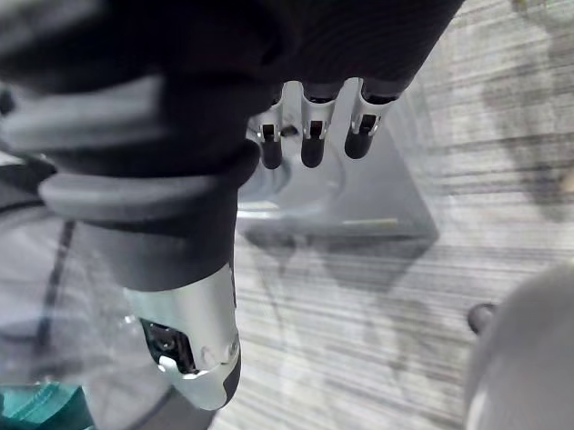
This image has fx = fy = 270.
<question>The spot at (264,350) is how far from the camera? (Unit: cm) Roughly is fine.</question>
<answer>Somewhere near 70cm.</answer>
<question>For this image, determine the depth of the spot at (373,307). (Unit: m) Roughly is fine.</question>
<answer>Estimated at 0.58m.</answer>
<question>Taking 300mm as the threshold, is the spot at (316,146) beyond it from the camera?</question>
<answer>no</answer>
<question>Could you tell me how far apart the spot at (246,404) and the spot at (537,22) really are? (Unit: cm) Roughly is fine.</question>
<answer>106cm</answer>
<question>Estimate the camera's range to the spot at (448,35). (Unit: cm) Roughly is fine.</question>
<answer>Its depth is about 64cm.</answer>
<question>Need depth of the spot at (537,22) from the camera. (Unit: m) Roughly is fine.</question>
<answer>0.55m or so.</answer>
